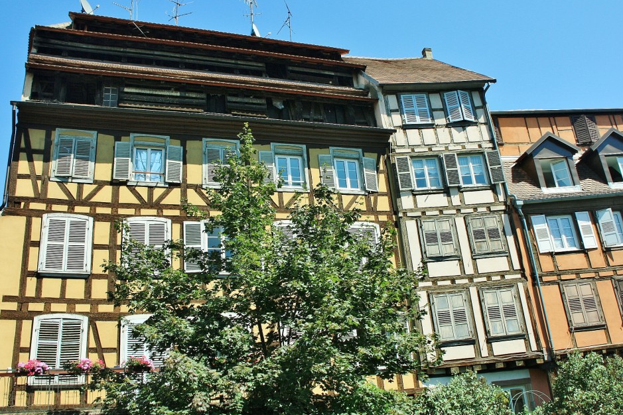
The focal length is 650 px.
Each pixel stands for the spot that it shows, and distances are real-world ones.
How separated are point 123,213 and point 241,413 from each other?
8.31 m

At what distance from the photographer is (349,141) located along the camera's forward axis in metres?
21.5

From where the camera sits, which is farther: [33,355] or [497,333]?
[497,333]

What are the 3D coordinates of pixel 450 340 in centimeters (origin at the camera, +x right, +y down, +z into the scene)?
(413, 394, 1930)

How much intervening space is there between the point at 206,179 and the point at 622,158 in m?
15.1

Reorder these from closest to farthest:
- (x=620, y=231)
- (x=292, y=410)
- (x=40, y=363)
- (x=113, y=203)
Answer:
(x=292, y=410) < (x=40, y=363) < (x=113, y=203) < (x=620, y=231)

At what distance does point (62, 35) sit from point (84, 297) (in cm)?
898

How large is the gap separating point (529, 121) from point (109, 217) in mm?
15571

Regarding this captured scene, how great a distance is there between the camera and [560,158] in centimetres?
2314

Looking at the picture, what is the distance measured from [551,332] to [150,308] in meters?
12.9

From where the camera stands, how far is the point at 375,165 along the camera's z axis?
2147 centimetres

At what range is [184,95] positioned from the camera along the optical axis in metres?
20.7

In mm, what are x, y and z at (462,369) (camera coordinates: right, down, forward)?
(4413, 4752, 19074)

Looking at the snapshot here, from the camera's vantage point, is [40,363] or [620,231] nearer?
[40,363]

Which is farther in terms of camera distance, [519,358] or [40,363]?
[519,358]

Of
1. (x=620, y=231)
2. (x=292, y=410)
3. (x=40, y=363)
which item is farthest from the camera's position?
(x=620, y=231)

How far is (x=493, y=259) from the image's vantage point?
20.6m

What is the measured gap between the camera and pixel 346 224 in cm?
1421

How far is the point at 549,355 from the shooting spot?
19.6m

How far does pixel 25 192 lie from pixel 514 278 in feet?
48.1

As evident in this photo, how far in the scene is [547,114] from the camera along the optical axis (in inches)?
972

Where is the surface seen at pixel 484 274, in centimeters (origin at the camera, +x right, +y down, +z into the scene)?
(540, 209, 2035)

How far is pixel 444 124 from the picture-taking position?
22506 millimetres
